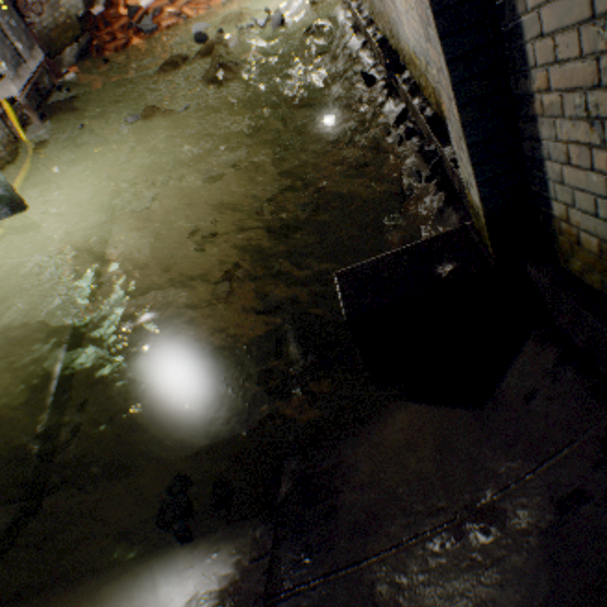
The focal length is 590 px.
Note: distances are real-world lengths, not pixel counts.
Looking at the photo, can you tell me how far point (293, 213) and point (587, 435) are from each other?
3.24 meters

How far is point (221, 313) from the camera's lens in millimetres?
4484

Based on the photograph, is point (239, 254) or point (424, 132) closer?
point (424, 132)

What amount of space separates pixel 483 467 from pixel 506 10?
155cm

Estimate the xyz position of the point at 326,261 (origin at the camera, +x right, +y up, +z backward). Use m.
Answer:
(0.18, 0.32, -4.20)

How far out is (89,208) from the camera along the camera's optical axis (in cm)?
610

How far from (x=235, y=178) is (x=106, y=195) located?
1427 millimetres

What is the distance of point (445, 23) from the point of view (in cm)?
184

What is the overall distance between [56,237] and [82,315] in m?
1.28

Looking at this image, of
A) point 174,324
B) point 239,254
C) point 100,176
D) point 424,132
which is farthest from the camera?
point 100,176

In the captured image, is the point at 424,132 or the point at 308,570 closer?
the point at 308,570

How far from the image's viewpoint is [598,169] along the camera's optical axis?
157 cm

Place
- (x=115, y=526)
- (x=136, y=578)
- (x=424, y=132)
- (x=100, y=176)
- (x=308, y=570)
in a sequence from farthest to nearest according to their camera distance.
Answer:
(x=100, y=176), (x=424, y=132), (x=115, y=526), (x=136, y=578), (x=308, y=570)

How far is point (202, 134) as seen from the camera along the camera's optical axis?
620 centimetres

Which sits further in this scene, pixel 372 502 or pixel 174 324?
pixel 174 324

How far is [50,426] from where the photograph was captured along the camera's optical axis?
13.9ft

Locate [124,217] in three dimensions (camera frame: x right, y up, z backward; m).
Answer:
(-1.74, 0.90, -6.00)

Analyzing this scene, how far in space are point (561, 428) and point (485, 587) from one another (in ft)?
1.72

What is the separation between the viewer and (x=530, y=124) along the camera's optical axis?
2005 millimetres

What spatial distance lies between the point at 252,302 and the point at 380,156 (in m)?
1.50

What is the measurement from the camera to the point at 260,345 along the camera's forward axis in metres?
4.12

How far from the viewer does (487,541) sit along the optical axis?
6.14 ft

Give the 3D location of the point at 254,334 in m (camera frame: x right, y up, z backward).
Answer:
(-0.32, -0.17, -4.21)
